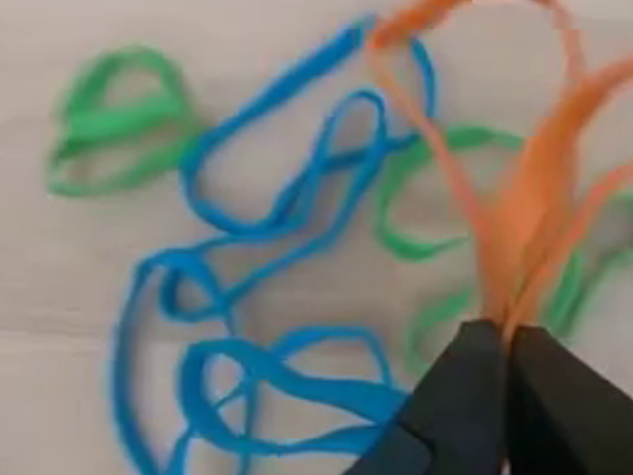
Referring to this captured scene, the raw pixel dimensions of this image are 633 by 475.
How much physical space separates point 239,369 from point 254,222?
38 millimetres

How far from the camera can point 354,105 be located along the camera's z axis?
0.673 ft

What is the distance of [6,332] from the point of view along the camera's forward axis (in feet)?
0.716

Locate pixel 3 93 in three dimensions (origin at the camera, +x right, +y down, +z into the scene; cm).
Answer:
(-8.0, -3.7, 21.7)

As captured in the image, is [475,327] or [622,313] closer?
[475,327]

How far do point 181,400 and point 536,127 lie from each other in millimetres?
117

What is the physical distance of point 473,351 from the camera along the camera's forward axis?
0.302ft

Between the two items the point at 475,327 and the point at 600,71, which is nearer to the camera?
the point at 475,327

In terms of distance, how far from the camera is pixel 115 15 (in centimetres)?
21.3

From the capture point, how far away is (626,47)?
0.648 feet

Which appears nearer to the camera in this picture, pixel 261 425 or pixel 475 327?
pixel 475 327

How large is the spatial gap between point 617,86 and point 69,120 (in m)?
0.144

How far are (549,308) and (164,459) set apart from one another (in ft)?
0.352

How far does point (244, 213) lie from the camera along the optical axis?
210 mm

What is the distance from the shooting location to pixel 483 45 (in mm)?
202

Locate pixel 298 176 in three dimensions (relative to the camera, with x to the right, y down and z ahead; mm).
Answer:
(-4, -16, 207)

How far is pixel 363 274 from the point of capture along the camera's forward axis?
0.206m
